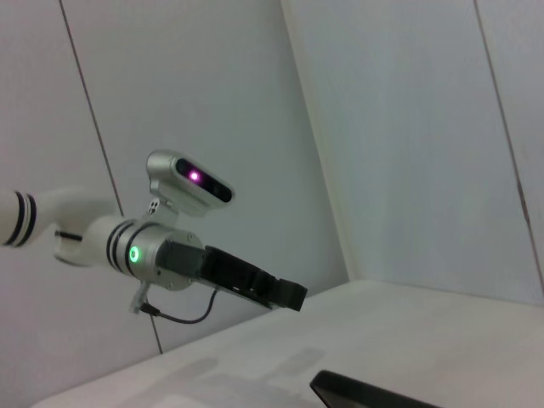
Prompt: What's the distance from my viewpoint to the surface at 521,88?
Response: 53.9 centimeters

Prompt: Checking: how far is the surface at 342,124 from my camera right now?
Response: 81.7 centimeters

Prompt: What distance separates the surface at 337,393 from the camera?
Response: 33.8 centimeters

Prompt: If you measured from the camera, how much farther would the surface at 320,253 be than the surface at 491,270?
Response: 23.5 centimeters

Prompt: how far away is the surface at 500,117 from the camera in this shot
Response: 57.1 centimeters

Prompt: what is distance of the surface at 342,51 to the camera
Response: 76.0 centimeters

